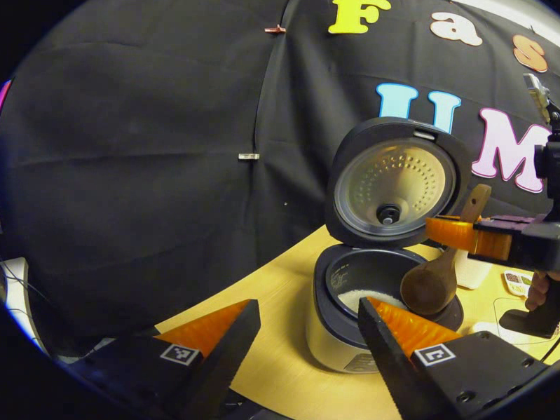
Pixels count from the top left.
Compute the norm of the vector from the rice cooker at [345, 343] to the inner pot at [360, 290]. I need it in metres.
Somewhere around 0.221 metres.
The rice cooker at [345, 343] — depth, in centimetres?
About 20.3 centimetres from the camera.
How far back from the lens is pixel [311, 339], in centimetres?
It's roughly 27.6 centimetres from the lens.
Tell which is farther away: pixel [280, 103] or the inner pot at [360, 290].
Pixel [280, 103] is further away.
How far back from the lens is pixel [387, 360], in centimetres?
Around 7.3 centimetres.
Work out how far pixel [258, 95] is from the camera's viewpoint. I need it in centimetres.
Estimated at 89.2 centimetres.
